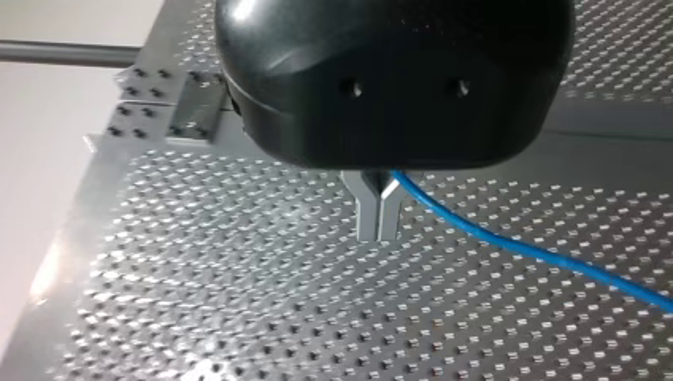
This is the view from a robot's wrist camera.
As the crow flies, the surface at (194, 64) to the surface at (18, 159) is 227 mm.
Measured from the camera, the surface at (91, 150) is 553 mm away.
The distance from the camera to the surface at (616, 262) is 438 mm.
